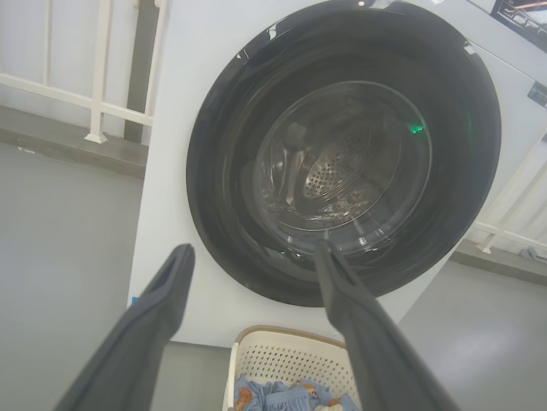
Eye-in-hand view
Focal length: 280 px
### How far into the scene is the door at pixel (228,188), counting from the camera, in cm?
It's about 42.5 centimeters away.

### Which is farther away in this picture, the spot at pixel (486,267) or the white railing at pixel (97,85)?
That's the spot at pixel (486,267).

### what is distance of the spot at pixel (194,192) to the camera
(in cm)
It's 40.4 centimeters away.

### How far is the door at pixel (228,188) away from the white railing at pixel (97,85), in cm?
About 107.0 centimeters apart.

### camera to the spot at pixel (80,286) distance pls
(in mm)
It's about 646 millimeters away.

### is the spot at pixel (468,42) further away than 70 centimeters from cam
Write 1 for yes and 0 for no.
0

